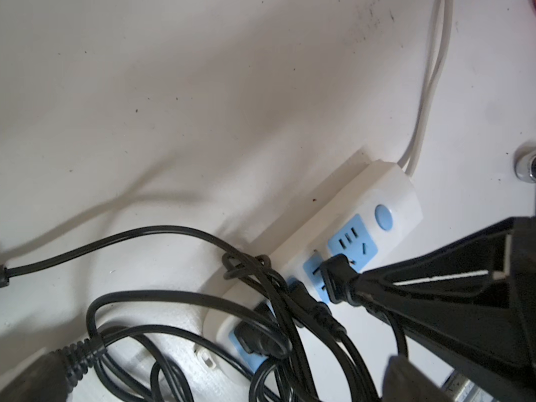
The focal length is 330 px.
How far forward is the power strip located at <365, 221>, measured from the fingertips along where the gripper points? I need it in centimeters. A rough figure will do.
14
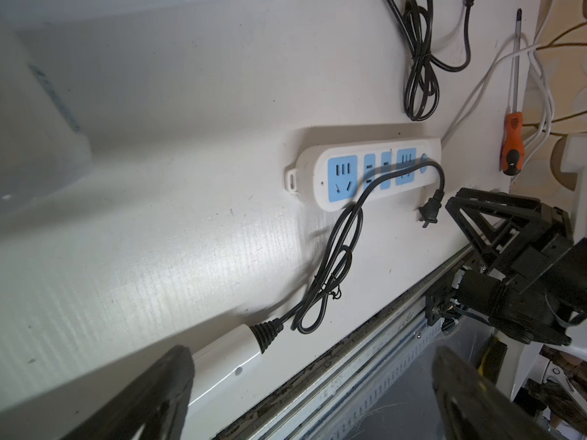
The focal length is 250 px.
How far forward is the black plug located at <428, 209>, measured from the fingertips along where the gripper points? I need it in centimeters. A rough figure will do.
24
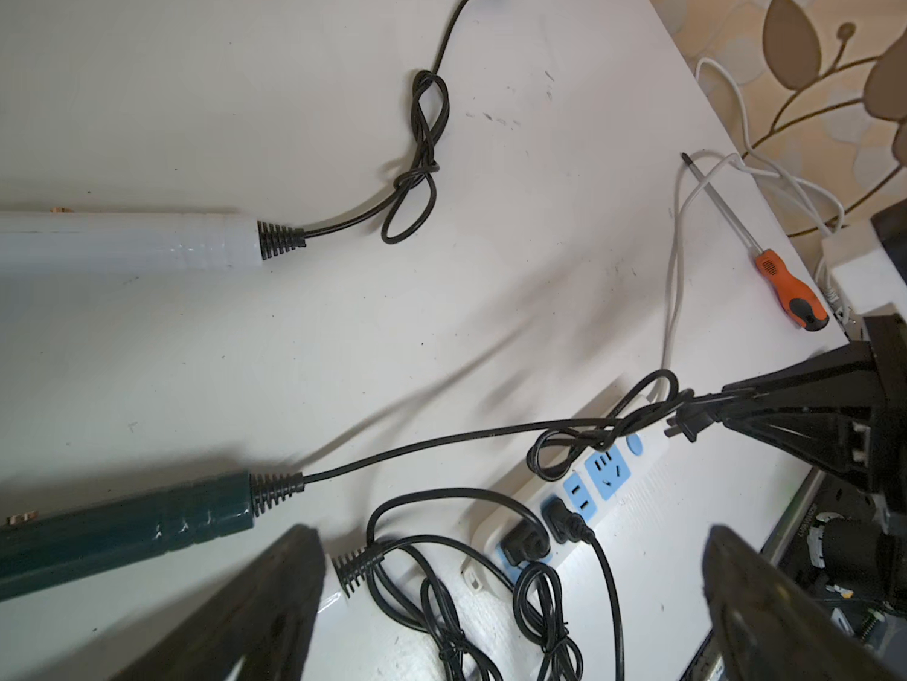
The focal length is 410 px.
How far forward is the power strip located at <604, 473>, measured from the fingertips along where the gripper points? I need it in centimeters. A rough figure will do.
17
